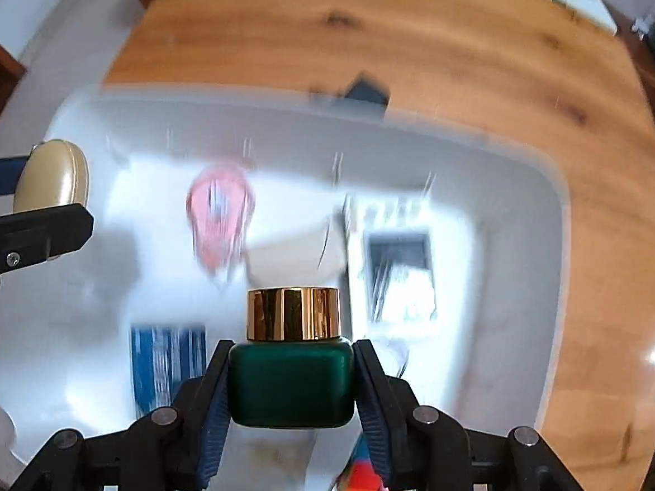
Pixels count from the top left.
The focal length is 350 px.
Q1. If I'm looking through this camera, how far away is the dark green jar at pixel (291,383) (centimeters)? Roughly is fine.
A1. 9 cm from the camera.

Q2. Check the length of the shiny gold cap at pixel (294,313). Report lengths in centimeters. Roughly is fine.
A2. Approximately 3 cm.

Q3. How far is the shiny gold cap at pixel (294,313) from where the picture was taken (centimeters)? Roughly is fine.
A3. It's 10 cm away.

Q4. Distance of the colourful cube at pixel (372,486) from the lens (centimeters)? Roughly is fine.
A4. The depth is 15 cm.

Q5. Distance from the dark green jar at pixel (291,383) to the shiny gold cap at pixel (294,313) (centimeters)? Roughly is fine.
A5. roughly 2 cm

